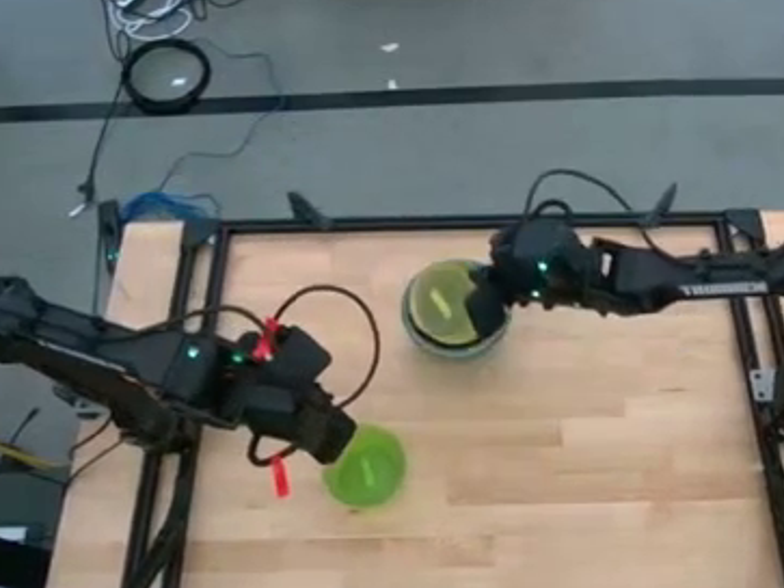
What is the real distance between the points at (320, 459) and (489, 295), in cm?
28.7
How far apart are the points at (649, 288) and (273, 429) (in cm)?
42.9
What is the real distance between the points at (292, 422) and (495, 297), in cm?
32.1
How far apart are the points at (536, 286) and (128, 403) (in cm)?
53.9
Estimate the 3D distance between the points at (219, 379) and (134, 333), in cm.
9.1
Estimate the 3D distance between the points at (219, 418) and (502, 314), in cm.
37.6
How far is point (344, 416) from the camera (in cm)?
78.9
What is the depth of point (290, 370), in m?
0.769
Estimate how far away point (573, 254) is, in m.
0.785
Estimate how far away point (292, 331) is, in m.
0.784
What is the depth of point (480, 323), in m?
0.879
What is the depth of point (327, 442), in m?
0.777
